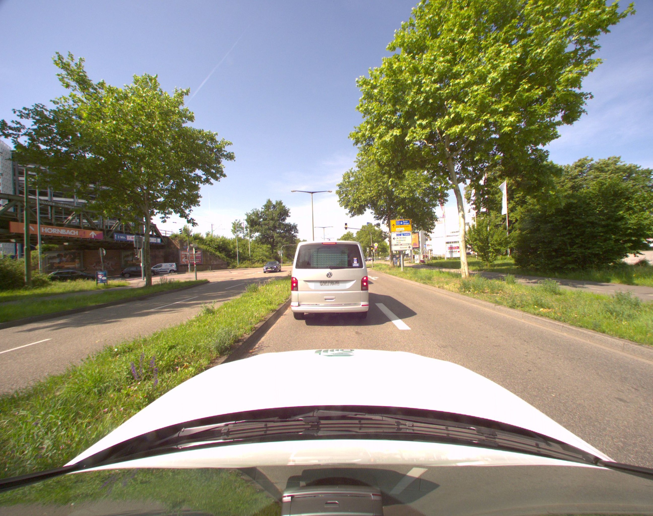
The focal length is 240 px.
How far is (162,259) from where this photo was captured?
43.7 metres

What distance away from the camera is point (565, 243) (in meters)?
13.5

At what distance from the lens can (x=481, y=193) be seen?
1430 cm

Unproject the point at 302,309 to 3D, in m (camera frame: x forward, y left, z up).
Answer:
(5.44, 0.62, -1.17)

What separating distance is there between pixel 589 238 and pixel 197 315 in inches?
751

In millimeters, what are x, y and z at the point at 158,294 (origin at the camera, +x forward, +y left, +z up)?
(13175, 9333, -2014)

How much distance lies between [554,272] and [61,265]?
190 ft

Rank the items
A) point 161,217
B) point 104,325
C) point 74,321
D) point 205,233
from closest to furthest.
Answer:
point 104,325 < point 74,321 < point 161,217 < point 205,233

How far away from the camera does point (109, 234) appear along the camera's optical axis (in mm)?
33627

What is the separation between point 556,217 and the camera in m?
13.9

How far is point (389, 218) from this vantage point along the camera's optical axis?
26983 mm

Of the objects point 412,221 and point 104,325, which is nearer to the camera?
point 104,325

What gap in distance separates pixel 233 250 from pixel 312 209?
97.3ft

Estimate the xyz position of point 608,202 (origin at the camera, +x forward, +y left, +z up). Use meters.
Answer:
(12.86, -14.61, 2.78)

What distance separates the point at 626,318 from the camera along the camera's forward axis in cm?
486

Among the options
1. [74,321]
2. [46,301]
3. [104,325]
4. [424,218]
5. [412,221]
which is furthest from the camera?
[412,221]

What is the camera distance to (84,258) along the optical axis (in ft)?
125

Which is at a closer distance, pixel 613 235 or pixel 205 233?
pixel 613 235

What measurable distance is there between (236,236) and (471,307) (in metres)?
51.0

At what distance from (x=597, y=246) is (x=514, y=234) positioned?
30.0 ft

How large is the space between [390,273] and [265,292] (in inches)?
511

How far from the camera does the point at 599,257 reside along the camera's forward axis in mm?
13226

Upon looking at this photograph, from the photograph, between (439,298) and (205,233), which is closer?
(439,298)
